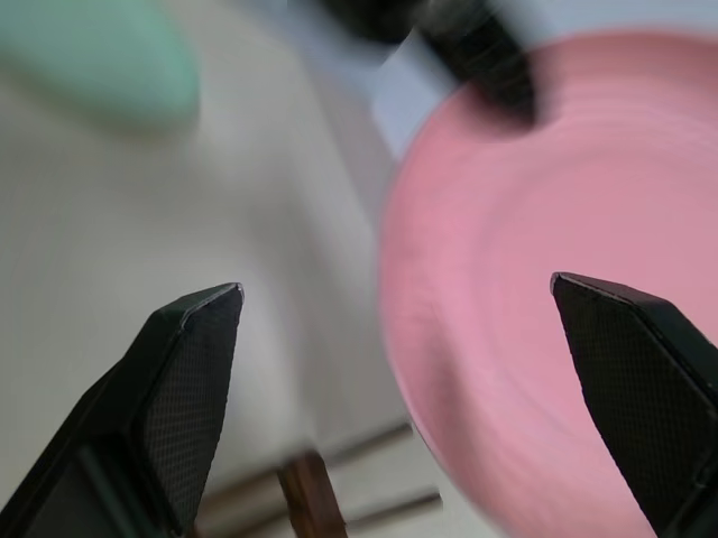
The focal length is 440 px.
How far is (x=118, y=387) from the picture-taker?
6.1 centimetres

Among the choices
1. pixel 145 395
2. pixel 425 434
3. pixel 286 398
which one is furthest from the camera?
pixel 286 398

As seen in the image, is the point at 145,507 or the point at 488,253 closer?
the point at 145,507

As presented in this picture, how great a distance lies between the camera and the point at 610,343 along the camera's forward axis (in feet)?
0.264

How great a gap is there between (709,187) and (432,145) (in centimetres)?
11.3

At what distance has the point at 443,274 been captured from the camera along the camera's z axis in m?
0.164

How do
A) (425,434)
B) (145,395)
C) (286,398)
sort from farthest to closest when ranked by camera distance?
(286,398)
(425,434)
(145,395)

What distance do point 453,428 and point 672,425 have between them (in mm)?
88

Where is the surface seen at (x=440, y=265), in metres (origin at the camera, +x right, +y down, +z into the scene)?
(0.032, -0.001, 0.164)

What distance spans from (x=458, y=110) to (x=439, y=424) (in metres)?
0.122

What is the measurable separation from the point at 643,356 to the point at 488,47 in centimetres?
13.6

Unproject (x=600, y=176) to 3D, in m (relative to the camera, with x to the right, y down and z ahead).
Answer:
(0.102, -0.038, 0.180)

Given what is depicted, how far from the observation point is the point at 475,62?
6.65 inches

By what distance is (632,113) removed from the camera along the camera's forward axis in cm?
18.0

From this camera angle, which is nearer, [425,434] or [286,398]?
[425,434]

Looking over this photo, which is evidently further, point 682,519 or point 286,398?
point 286,398

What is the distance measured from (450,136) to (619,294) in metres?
0.114

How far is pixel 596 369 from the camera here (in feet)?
0.281

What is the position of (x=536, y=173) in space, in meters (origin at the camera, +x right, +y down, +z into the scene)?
(0.075, -0.039, 0.181)

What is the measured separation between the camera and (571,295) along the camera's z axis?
95mm

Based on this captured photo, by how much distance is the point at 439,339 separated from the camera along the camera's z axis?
15.4cm

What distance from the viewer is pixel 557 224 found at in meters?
0.177

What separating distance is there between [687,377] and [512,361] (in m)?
0.098
